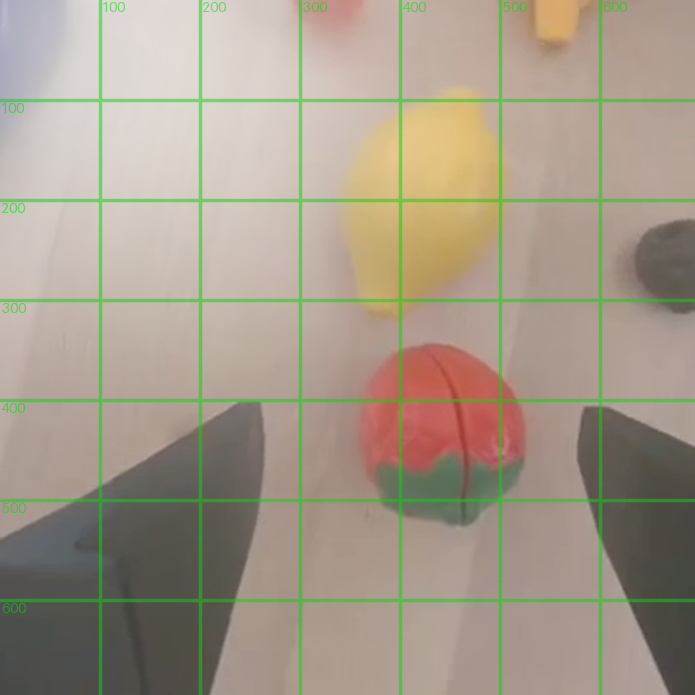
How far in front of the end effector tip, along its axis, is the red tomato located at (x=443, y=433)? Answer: Approx. 35 millimetres
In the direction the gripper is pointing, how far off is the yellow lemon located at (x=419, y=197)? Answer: Approx. 58 millimetres
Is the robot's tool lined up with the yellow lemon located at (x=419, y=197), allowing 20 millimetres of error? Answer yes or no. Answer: No
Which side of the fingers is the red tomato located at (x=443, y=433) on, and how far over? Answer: Right 9 millimetres
